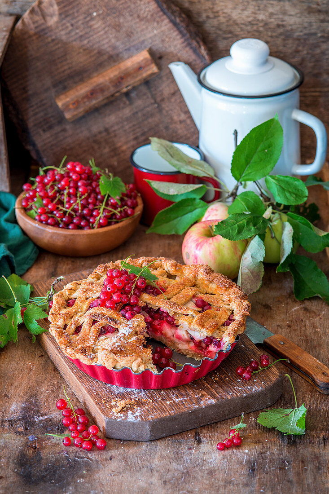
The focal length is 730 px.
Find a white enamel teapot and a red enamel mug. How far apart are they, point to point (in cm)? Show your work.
White enamel teapot: pixel (247, 107), depth ≈ 101.6 cm
Red enamel mug: pixel (163, 174), depth ≈ 106.6 cm
Gap in the image plane ≈ 14.8 cm
Depth gap = 106.6 − 101.6 = 5.0 cm
Distance = √(gap in the image plane² + depth gap²) = √(14.8² + 5.0²) = 15.6 cm
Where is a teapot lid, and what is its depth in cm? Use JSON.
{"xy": [250, 72], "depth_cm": 102.3}
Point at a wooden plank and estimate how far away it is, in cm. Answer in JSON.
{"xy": [107, 86], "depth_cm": 115.0}
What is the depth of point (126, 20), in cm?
112.8
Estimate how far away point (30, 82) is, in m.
1.153
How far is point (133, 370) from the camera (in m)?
0.800
